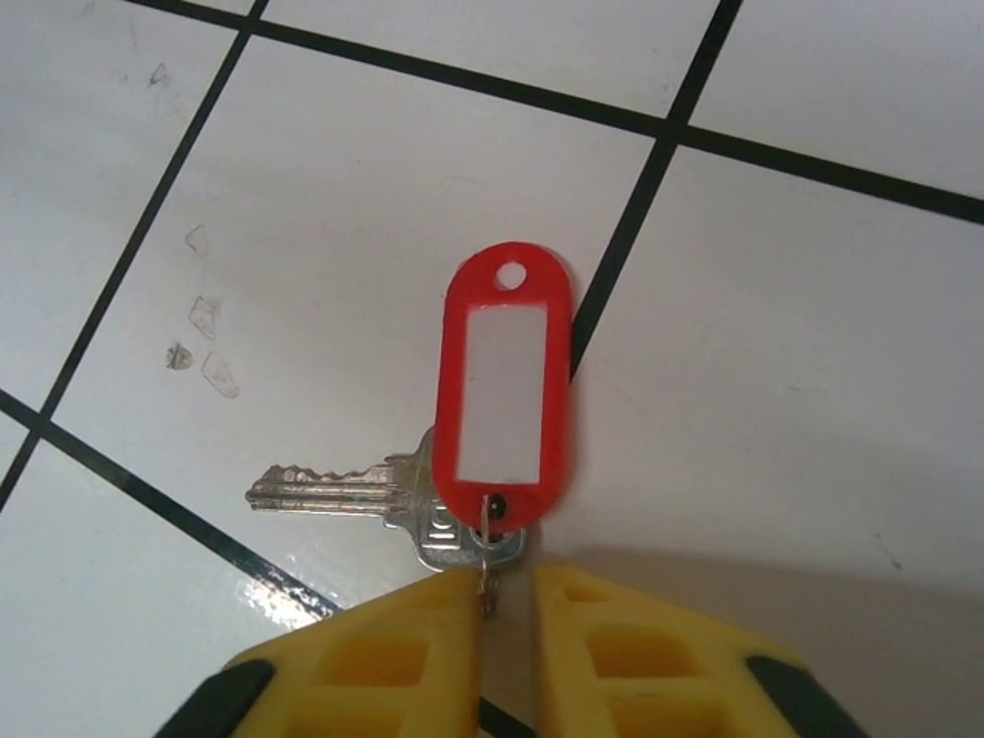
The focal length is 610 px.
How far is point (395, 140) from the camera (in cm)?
12.0
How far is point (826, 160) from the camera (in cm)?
9.6
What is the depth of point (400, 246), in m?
0.114
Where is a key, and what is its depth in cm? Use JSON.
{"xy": [394, 491], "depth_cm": 10.5}
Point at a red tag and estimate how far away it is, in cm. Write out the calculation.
Location: (503, 385)
Endpoints: (495, 532), (512, 242)
Size in pixels = √((512 - 495)² + (532 - 242)²) = 290 px
Physical size ≈ 4.9 cm
Distance from the camera = focal length × physical size / size in pixels = 610 × 4.9 / 290 = 10.3 cm
